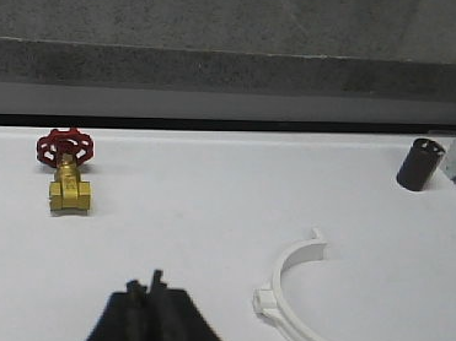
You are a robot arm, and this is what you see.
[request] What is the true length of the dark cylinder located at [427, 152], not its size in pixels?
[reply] 2.0 inches
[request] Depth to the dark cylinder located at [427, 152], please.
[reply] 23.1 inches
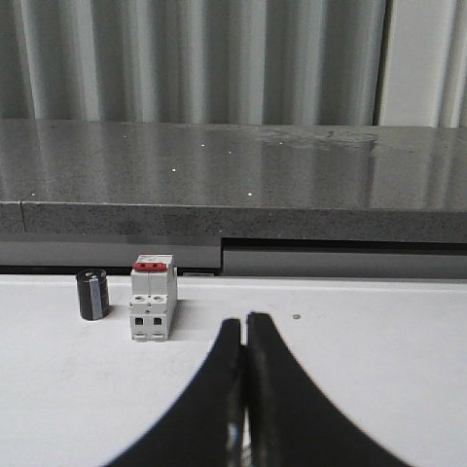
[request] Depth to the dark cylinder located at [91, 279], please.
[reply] 18.7 inches
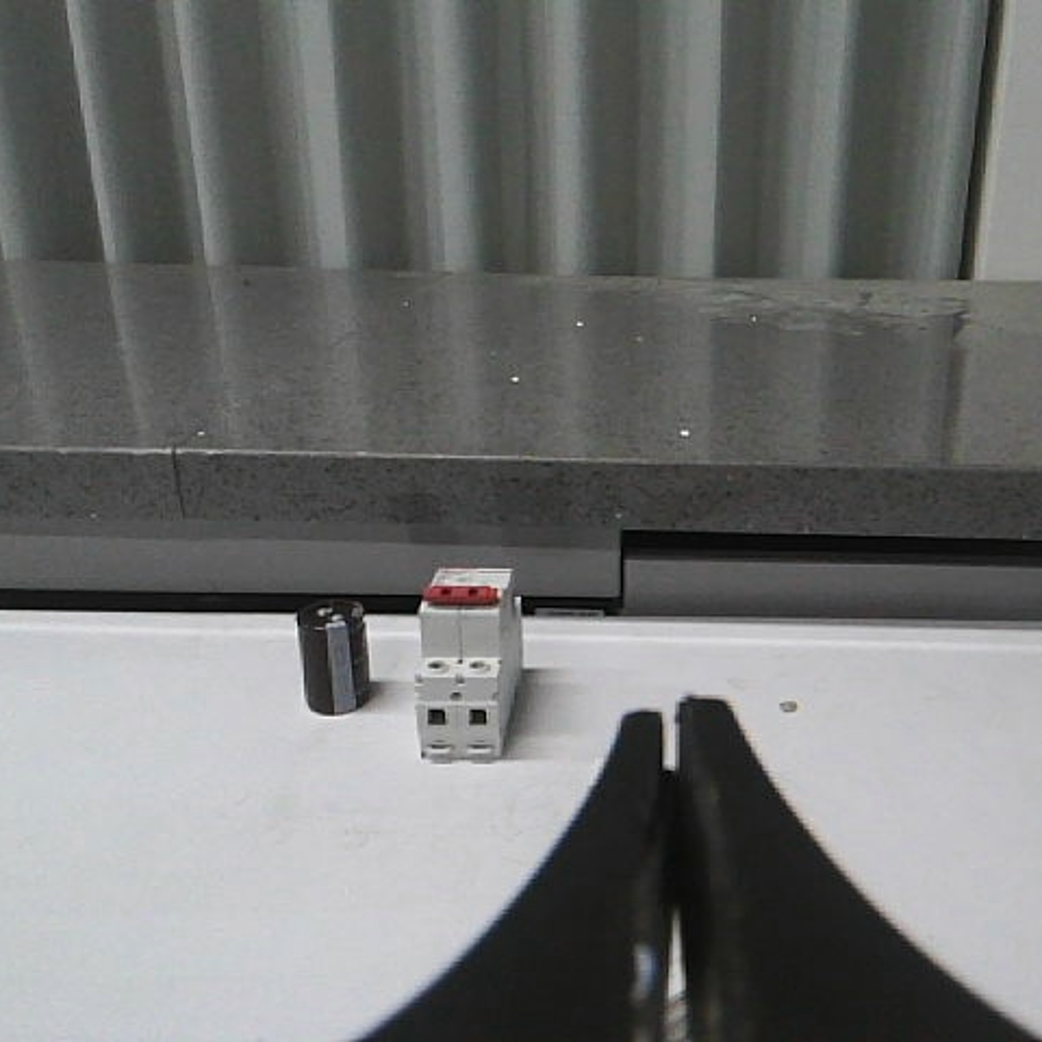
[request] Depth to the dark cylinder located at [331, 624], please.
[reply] 18.7 inches
